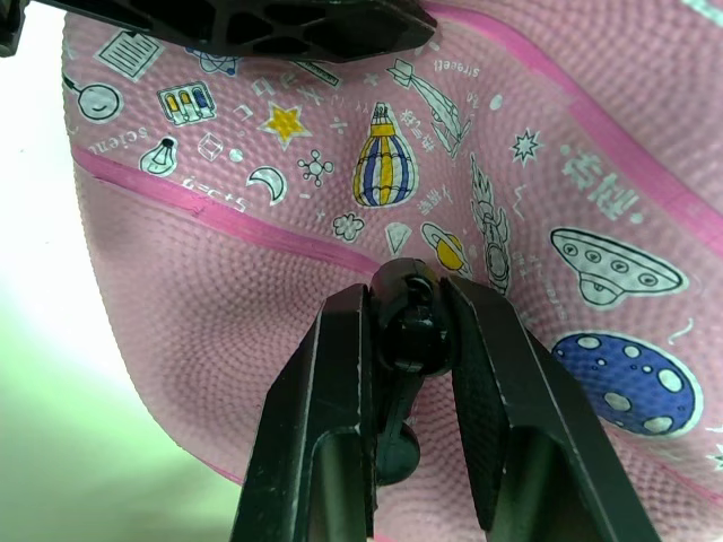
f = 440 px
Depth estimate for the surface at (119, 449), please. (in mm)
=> The surface at (119, 449) sits about 162 millimeters away.
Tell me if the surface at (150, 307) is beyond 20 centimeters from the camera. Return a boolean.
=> false
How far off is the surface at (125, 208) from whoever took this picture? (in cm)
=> 9.1 centimeters.
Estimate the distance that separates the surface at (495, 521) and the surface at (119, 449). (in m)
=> roughly 0.149 meters
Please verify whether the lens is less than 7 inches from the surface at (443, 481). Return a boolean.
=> true
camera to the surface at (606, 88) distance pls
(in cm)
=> Around 6.6 centimeters.
